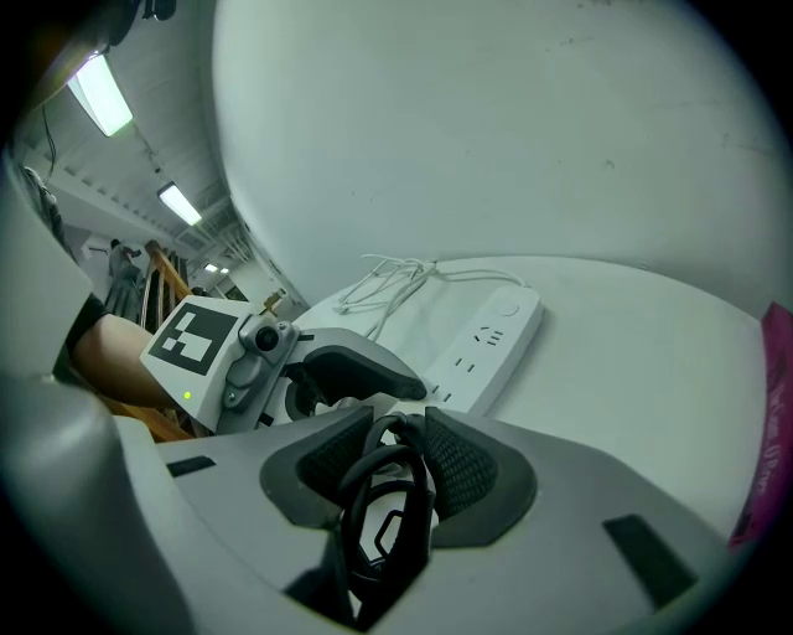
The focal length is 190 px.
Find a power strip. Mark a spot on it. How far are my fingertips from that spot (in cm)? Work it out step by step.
Where the fingertips would meet: pixel (385, 403), depth ~ 10.7 cm
Power strip: pixel (490, 334), depth ~ 15.8 cm
Ahead = object depth - fingertip depth = 15.8 - 10.7 = 5.1 cm
Right of the fingertips ~ 9.1 cm
Down from the fingertips ~ -3.6 cm
Straight-line distance = sqrt(ahead**2 + right**2 + down**2) = sqrt(5.1**2 + 9.1**2 + (-3.6)**2) = 11.0 cm
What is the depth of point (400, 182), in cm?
32.7
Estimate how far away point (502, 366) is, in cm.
13.4
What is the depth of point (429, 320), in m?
0.265
